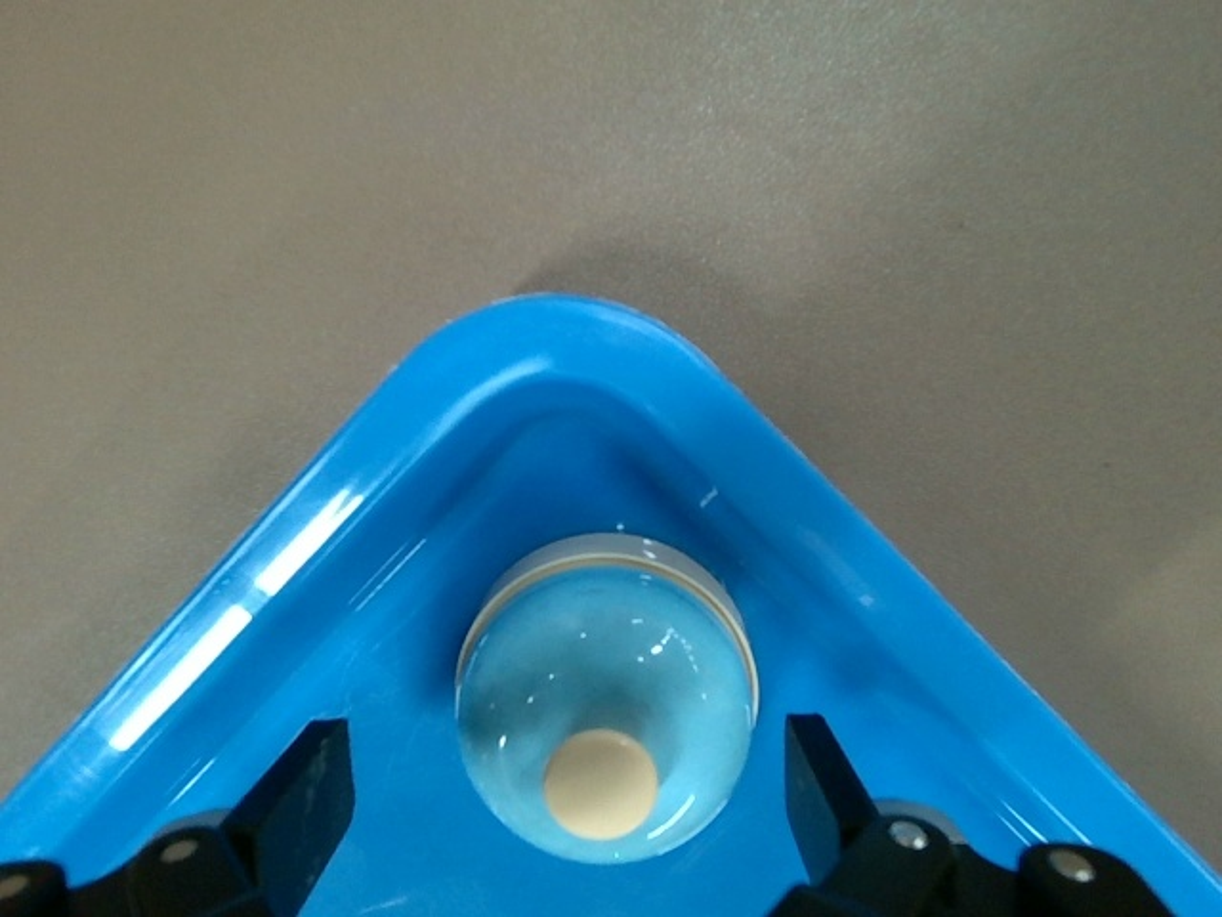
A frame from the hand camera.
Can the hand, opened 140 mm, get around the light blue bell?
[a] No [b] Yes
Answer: [b]
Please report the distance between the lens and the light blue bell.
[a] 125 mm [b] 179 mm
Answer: [a]
